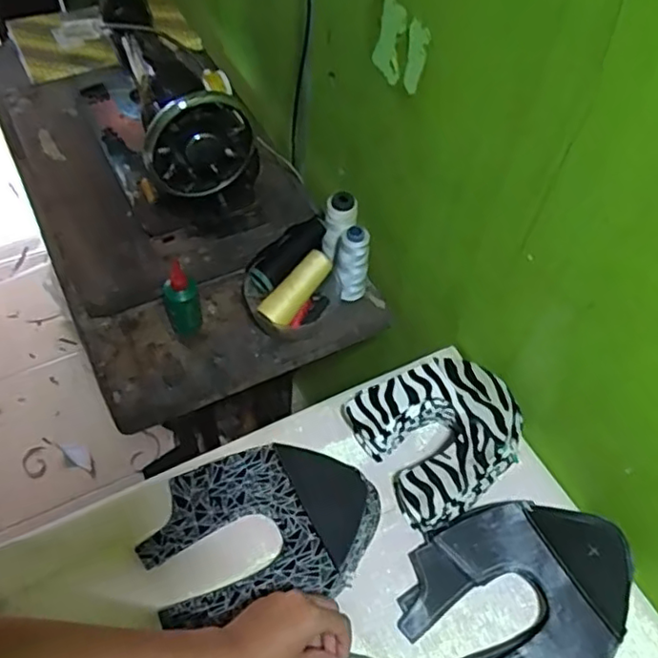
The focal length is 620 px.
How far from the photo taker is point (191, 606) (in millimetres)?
595

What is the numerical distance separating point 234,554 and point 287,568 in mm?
73

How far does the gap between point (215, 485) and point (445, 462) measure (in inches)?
9.69

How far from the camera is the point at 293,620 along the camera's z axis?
50.0cm

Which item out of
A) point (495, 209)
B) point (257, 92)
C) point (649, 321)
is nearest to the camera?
point (649, 321)

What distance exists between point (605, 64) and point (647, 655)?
1.772 ft

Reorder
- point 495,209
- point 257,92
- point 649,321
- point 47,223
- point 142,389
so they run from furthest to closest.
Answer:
1. point 257,92
2. point 47,223
3. point 142,389
4. point 495,209
5. point 649,321

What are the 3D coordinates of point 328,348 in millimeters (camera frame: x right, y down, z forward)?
(-2, 28, 818)

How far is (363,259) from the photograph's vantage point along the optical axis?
2.614ft

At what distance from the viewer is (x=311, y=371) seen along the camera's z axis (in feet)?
4.104

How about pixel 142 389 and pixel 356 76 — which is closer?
pixel 142 389

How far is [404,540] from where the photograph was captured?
0.664 m

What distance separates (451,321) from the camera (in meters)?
0.817

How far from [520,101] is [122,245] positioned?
553 mm

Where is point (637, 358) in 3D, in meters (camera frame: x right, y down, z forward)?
(0.269, 0.027, 0.548)

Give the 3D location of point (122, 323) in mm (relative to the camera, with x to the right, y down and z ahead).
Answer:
(-269, -5, 793)

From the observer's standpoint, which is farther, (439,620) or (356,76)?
(356,76)

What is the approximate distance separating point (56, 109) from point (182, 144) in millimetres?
405

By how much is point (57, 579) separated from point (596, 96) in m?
0.655

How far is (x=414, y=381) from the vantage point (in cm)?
70.0

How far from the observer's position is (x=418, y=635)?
0.597 m

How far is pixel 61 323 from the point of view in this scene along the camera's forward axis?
166.9cm

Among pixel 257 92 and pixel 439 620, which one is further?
pixel 257 92
